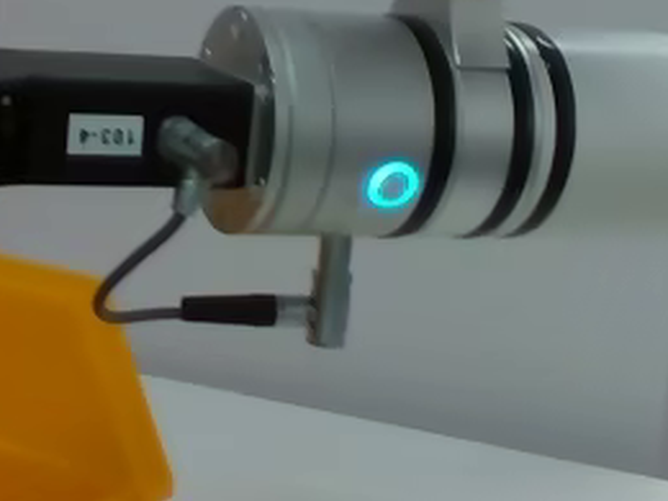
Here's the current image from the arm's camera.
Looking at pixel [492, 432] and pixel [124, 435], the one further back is pixel [492, 432].
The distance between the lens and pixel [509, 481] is 0.753 m.
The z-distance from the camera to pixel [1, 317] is 0.512 m.
